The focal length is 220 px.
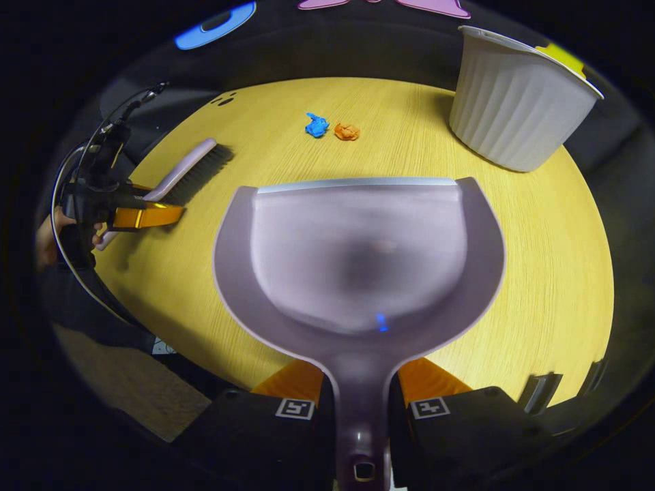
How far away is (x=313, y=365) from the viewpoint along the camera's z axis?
0.361 feet

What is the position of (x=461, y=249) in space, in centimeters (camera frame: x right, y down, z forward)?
(10.2, 0.3, 14.5)

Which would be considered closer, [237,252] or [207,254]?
[237,252]

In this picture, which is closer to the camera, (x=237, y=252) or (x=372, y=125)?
(x=237, y=252)

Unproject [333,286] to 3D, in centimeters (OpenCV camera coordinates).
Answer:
(0.4, 3.5, 16.1)

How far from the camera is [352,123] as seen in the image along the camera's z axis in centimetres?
31.5

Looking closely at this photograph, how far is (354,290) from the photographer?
0.158 metres

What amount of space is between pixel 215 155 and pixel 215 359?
1.044 ft

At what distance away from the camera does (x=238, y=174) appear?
0.294 meters

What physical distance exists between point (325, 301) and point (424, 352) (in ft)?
0.272

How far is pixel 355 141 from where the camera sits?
29.0 cm

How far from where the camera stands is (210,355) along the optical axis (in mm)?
188

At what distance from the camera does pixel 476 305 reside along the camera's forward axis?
0.103 meters

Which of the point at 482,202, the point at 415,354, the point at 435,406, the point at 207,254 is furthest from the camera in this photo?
the point at 207,254

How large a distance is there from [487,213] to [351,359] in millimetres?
146

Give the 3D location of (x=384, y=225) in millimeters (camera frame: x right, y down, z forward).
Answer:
(44, -18, 165)

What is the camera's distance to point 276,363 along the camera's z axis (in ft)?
0.584

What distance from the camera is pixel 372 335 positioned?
0.139 m

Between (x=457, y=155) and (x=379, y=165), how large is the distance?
0.418 feet

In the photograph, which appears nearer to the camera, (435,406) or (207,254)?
(435,406)

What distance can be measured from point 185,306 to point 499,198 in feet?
1.405

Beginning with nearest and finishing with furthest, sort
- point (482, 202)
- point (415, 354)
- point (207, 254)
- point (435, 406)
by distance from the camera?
point (435, 406), point (415, 354), point (482, 202), point (207, 254)
